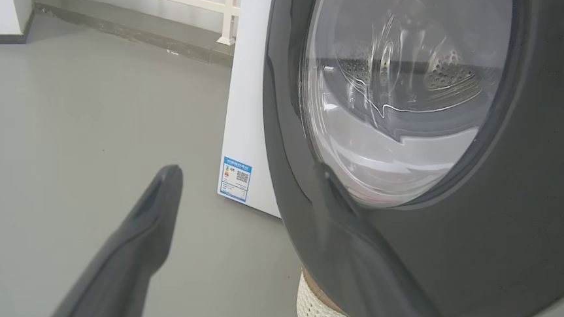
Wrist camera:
Q: How far back from the lens is the blue sticker near 233,178?
[1] 706 mm [2] 165 mm [3] 341 mm [4] 1461 mm
A: 1
Q: Report the depth value at point 210,19.
[1] 683 mm [2] 2653 mm [3] 1346 mm [4] 347 mm
A: 3
Q: Guess how far point 38,56 is from the lens.
[1] 2476 mm [2] 5332 mm [3] 1150 mm
A: 3
Q: For this image, determine the depth of point 563,314.
[1] 442 mm [2] 1148 mm [3] 712 mm
A: 3
Q: If you stretched a string from the blue sticker near 233,178 straight to point 96,199, how long would it be?
[1] 309 mm [2] 576 mm [3] 166 mm [4] 1073 mm
A: 1
Q: How far away does point 196,228 sit from the point where this was shot?
[1] 1157 mm [2] 683 mm
A: 2
Q: What's the z-distance of point 96,199 from the camera?
[1] 1488 mm [2] 2208 mm [3] 677 mm [4] 1004 mm
A: 3
